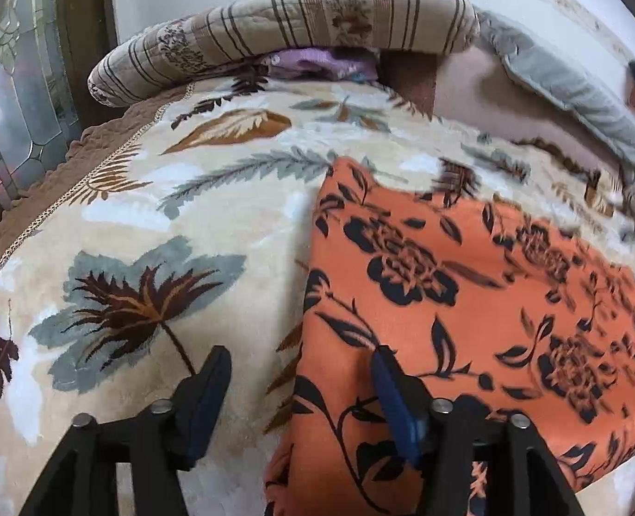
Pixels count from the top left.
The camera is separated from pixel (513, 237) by 8.5 in.
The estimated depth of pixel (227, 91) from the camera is 17.4 in.
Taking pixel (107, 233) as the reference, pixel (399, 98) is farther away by 10.5 in.
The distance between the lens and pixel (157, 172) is 10.7 in.
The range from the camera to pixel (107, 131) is 13.2 in.
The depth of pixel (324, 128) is 14.1 in.
